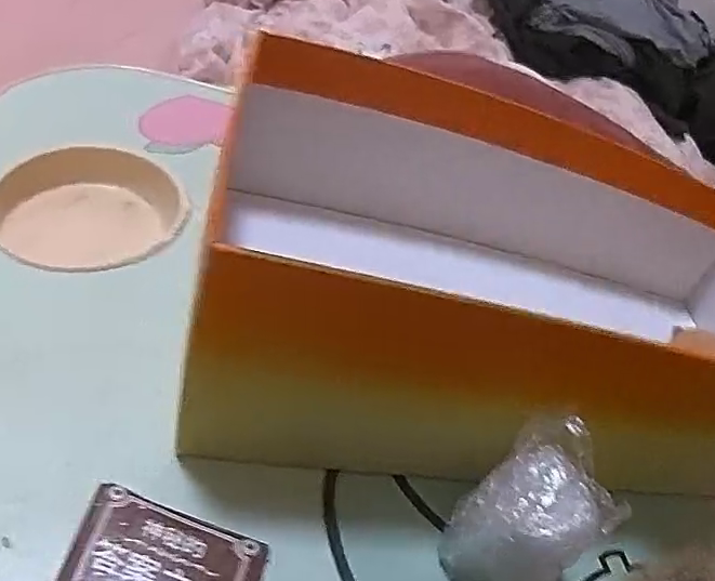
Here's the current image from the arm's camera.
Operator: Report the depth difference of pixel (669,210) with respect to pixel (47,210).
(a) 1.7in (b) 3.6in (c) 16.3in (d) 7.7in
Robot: (a)
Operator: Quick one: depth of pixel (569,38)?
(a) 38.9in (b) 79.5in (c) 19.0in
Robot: (a)
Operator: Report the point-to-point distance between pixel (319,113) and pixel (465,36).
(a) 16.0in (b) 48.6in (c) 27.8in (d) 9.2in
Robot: (c)
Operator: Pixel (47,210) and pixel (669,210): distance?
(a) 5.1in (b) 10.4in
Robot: (b)
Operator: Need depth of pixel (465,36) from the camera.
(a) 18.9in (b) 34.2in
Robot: (b)
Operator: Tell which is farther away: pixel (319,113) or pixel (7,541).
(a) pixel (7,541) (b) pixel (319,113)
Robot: (b)
